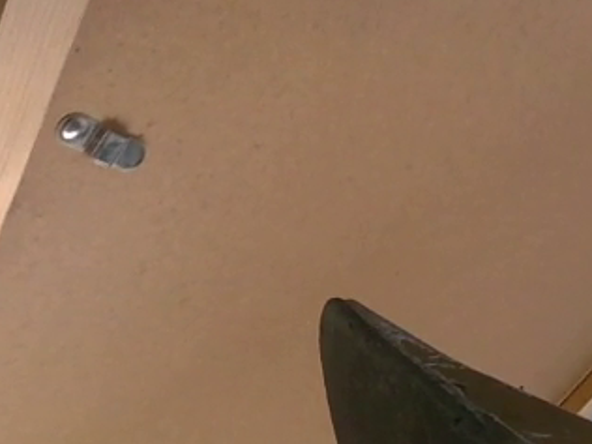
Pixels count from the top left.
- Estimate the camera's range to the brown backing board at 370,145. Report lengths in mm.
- 223 mm.
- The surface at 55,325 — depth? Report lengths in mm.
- 204 mm.
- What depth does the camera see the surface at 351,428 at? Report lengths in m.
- 0.135 m.
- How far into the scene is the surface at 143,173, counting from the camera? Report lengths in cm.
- 18.7 cm.
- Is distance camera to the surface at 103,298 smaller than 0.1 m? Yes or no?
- No.
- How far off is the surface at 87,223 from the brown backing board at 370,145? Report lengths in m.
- 0.080 m.
